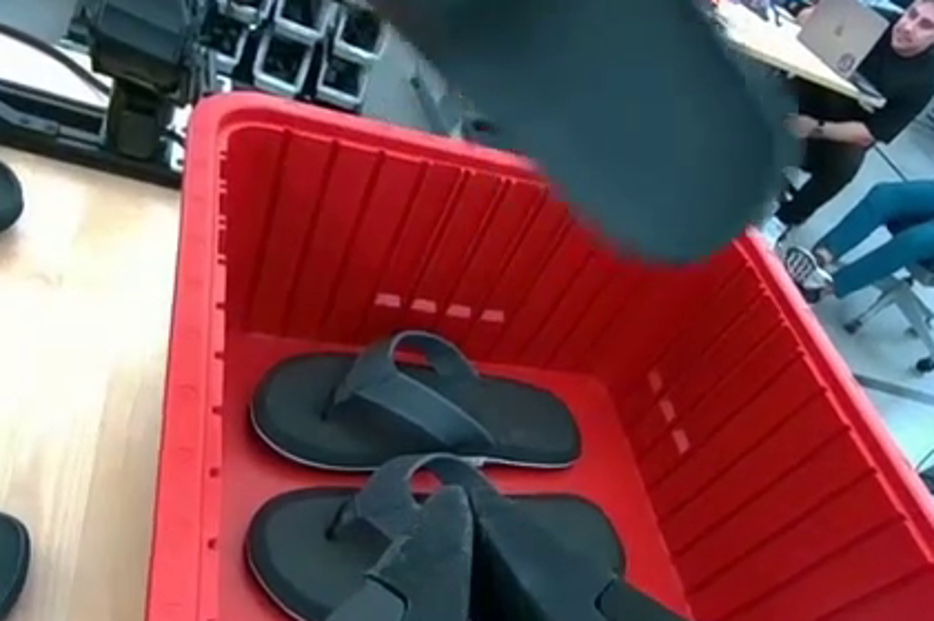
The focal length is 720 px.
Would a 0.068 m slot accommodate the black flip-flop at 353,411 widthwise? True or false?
False.

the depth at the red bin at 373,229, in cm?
53.2 cm.

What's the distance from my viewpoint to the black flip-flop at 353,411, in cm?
54.3 cm.

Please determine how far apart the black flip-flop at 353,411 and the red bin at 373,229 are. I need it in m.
0.137 m.

